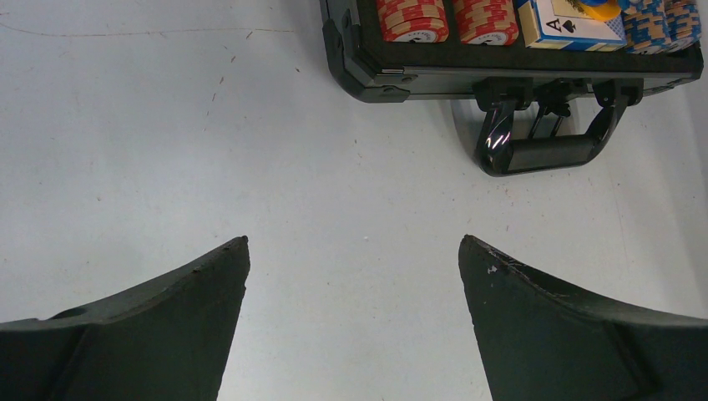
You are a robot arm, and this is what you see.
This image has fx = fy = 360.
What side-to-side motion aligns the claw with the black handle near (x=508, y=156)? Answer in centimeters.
Should be 10.9cm right.

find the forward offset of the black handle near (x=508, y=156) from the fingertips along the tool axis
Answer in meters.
It's 0.105m.

